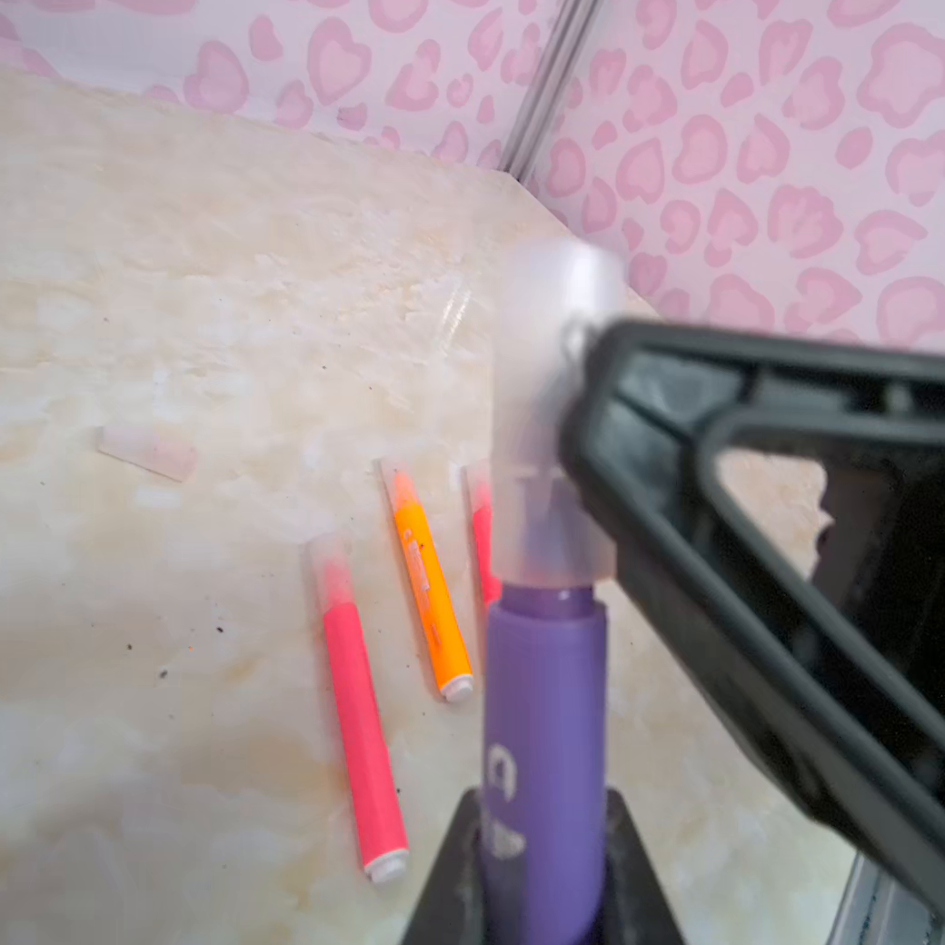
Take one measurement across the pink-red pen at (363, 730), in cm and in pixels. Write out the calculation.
True size: about 13.3 cm
Edges: (331, 538), (388, 880)
Apparent size = sqrt((388 - 331)^2 + (880 - 538)^2) = 347 px
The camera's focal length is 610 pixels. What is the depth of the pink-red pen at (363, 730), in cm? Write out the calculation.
Distance = focal length * true size / apparent size = 610 * 13.3 / 347 = 23.4 cm
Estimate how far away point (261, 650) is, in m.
0.243
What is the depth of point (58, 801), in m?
0.184
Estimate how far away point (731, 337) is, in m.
0.060
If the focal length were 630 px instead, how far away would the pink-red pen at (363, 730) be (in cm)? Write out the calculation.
Distance = focal length * true size / apparent size = 630 * 13.3 / 347 = 24.1 cm
